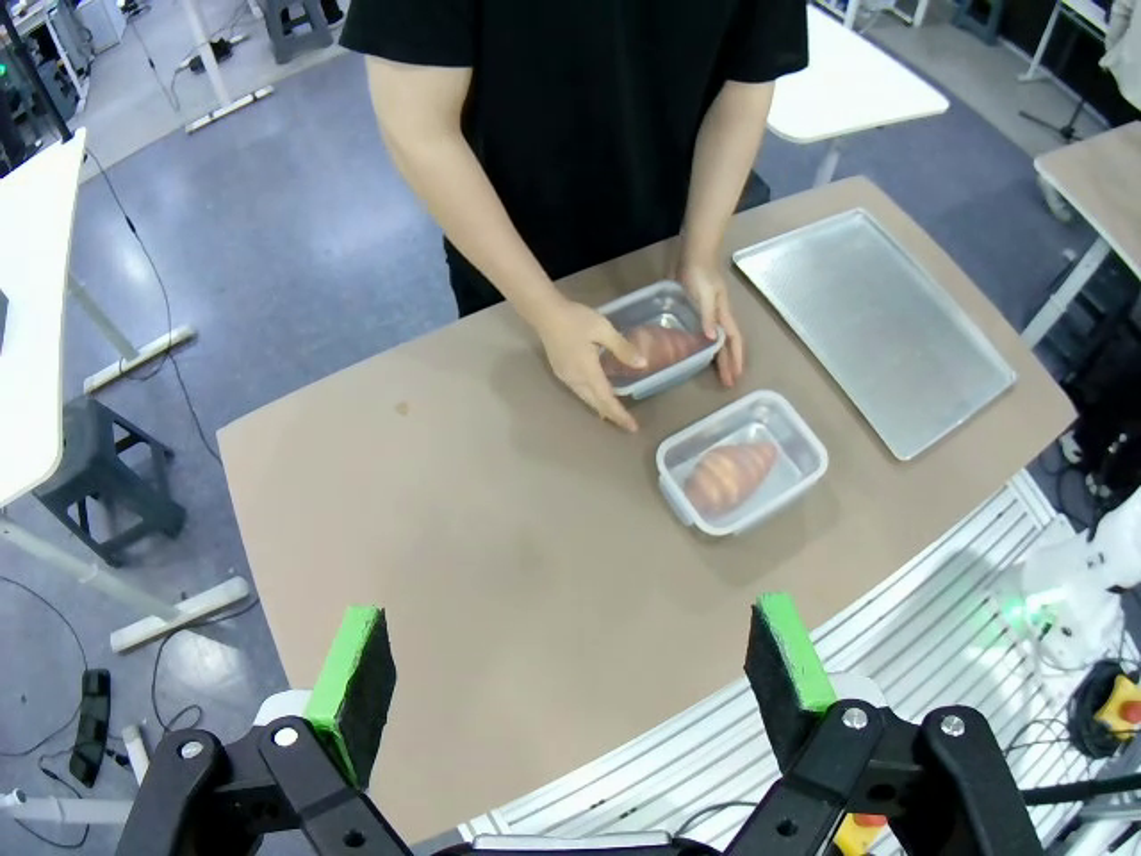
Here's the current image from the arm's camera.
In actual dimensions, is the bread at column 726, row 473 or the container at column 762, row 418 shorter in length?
the bread

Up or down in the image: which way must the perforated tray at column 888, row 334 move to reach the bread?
down

